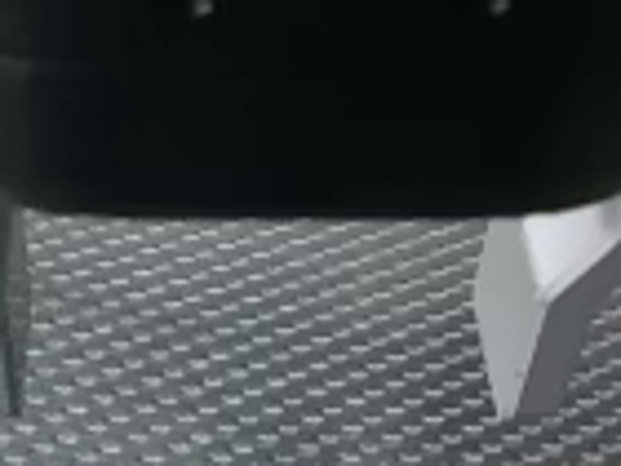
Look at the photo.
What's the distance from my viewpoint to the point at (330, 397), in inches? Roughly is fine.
26 inches
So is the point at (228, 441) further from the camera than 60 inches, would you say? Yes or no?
No
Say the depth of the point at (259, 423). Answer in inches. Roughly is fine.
25 inches
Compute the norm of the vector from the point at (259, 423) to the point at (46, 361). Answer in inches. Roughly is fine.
4 inches
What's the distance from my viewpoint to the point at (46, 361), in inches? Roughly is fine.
25 inches
